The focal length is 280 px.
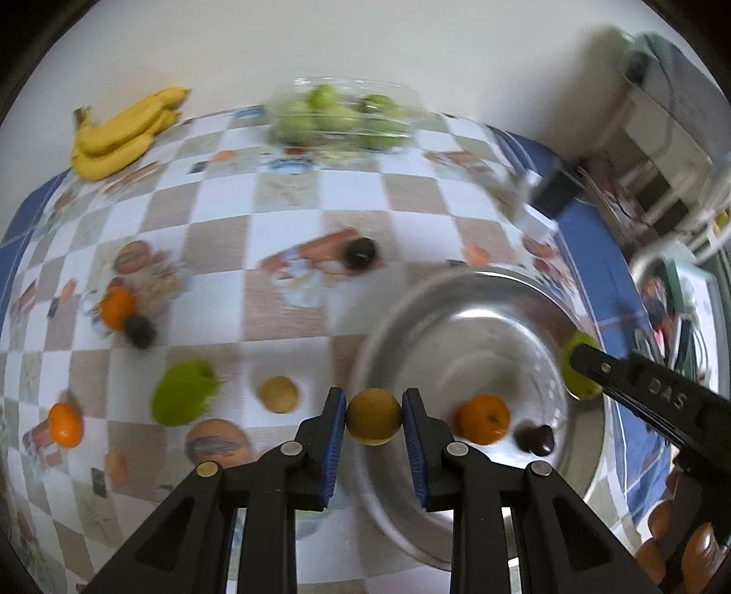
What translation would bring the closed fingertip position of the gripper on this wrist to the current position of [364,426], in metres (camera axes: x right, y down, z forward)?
(-0.002, 0.008, -0.023)

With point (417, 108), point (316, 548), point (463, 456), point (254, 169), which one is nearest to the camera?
point (463, 456)

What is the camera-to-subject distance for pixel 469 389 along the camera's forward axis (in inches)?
8.05

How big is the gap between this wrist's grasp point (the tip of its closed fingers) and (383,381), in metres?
0.055

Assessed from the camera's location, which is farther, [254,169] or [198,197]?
[254,169]

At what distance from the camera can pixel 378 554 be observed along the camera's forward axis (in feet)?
0.483

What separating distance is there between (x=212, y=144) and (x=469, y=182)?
337 millimetres

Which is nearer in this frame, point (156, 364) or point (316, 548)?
point (316, 548)

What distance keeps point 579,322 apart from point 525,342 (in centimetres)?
5.9

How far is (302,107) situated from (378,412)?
352 millimetres

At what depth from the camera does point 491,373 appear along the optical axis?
21.2 centimetres

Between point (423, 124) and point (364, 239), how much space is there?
0.921 feet

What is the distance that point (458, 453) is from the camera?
0.232ft

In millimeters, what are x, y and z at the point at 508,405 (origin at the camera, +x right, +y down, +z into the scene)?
(114, 69, 205)

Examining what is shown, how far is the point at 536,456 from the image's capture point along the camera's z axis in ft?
0.622

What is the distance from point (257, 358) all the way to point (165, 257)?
14.0 cm

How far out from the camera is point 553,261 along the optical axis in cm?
28.0

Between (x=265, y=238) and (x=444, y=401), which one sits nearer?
(x=444, y=401)

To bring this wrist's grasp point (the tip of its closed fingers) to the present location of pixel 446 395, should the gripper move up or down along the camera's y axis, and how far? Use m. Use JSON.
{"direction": "down", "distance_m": 0.020}

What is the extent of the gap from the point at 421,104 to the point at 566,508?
1.351 feet

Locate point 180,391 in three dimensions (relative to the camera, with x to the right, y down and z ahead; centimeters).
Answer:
(-11.8, 4.3, 14.2)

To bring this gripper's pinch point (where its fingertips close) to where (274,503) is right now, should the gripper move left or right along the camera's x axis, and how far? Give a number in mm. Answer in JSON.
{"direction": "left", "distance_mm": 22}

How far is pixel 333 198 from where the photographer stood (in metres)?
0.253

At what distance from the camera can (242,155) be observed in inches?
10.36

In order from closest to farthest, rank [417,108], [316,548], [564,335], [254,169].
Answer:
[316,548], [564,335], [254,169], [417,108]

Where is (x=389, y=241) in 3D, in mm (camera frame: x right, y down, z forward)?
(17, -71, 243)

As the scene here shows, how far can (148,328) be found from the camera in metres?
0.167
